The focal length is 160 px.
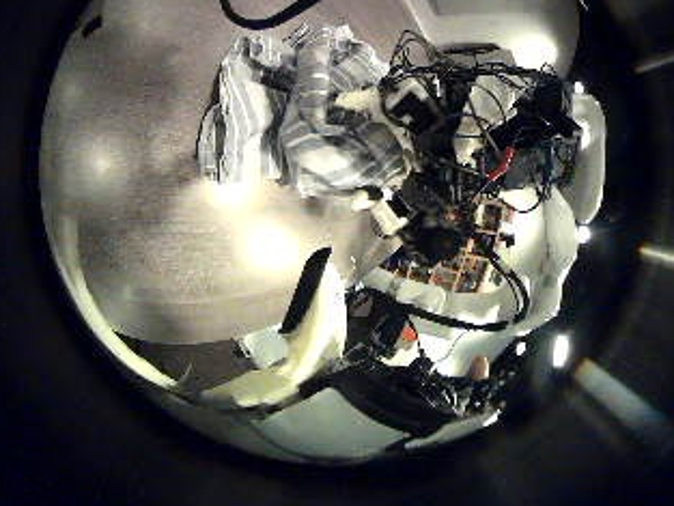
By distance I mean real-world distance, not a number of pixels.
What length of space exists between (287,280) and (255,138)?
24.2 cm

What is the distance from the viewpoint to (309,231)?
288 mm

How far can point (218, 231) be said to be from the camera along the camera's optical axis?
18.0cm

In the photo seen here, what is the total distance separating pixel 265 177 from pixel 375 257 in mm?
443

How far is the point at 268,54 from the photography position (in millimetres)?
64

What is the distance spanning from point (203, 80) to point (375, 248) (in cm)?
54.1

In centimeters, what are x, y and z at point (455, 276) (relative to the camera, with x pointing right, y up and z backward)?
(187.8, -58.1, -247.5)

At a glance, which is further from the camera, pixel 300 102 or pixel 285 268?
pixel 285 268

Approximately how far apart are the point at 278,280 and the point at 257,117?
252 mm

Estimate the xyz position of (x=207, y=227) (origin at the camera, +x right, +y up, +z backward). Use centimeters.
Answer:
(-15.4, 1.4, -16.8)

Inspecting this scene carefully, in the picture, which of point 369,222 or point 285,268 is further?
point 369,222

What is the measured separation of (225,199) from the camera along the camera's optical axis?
0.166m

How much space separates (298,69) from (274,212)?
0.606ft

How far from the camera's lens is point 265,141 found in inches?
5.35

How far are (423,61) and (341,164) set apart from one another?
0.934 m

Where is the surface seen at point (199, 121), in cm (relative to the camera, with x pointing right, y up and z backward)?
(-15.0, 11.3, -9.7)

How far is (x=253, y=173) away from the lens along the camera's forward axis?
0.484 ft

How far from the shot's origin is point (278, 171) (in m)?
0.164

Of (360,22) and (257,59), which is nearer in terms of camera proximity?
(257,59)

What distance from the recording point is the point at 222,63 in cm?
5.8

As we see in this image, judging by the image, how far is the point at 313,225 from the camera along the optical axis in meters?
0.288
